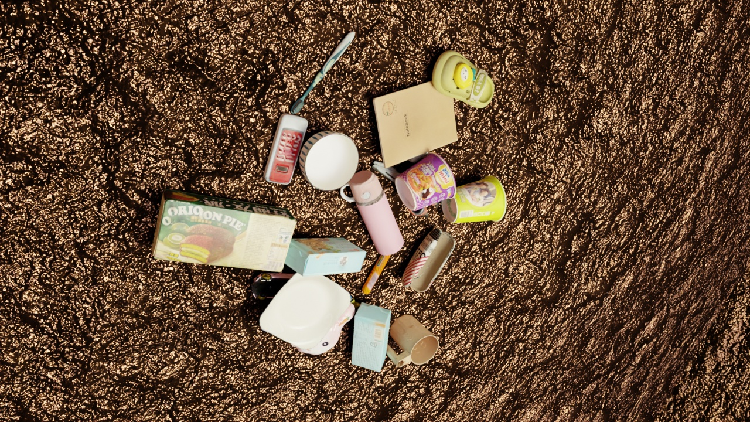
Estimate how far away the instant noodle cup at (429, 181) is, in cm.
115.8
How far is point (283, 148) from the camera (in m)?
1.02
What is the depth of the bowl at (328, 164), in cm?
104.9
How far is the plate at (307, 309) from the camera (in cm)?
113.6
